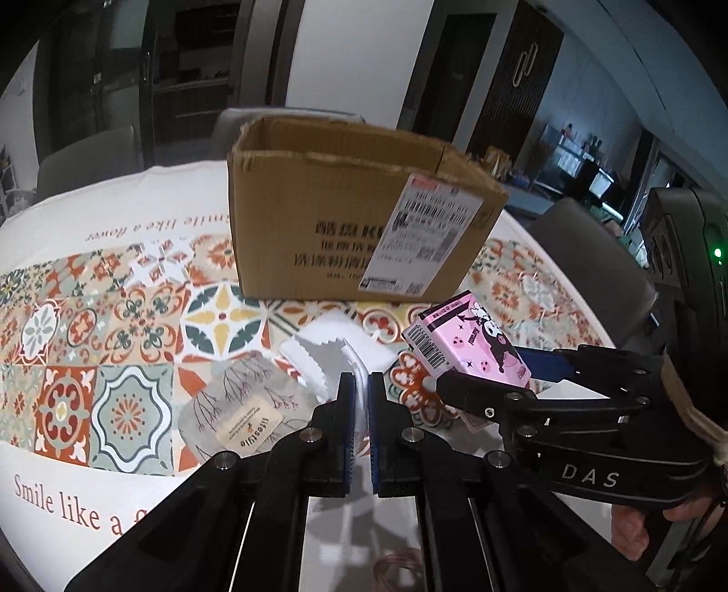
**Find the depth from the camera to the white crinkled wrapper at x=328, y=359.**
approximately 0.234 m

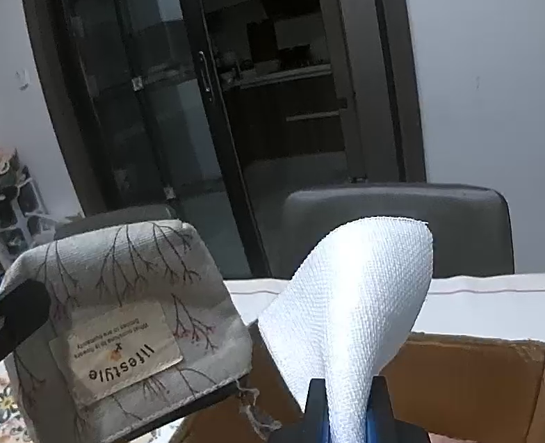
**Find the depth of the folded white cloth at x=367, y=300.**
approximately 0.113 m

